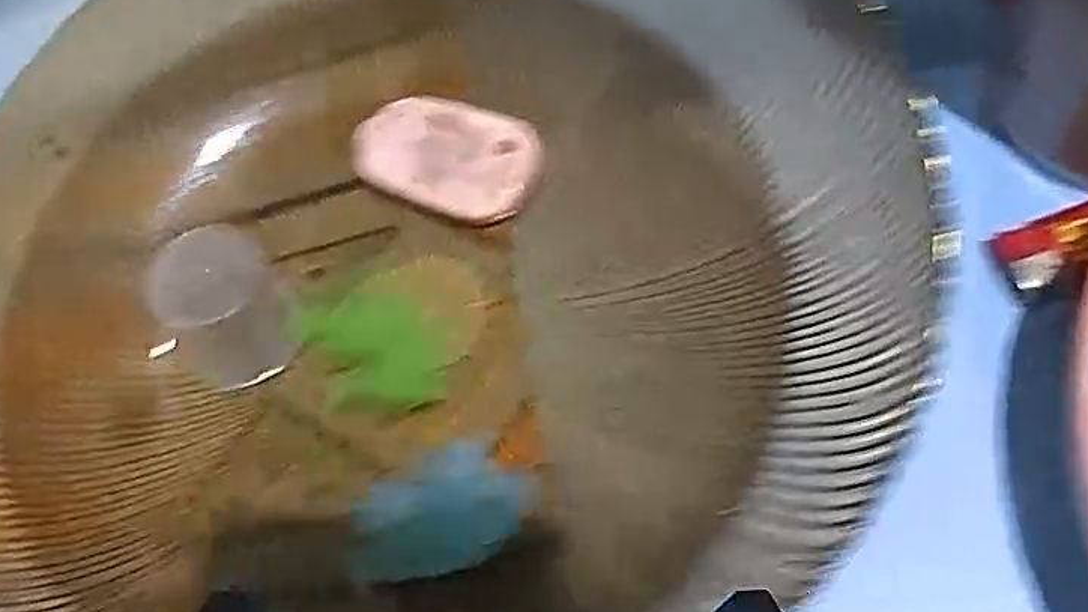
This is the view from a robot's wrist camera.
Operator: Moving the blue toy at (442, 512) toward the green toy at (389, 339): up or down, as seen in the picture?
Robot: Up
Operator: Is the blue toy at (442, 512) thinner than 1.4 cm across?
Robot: No
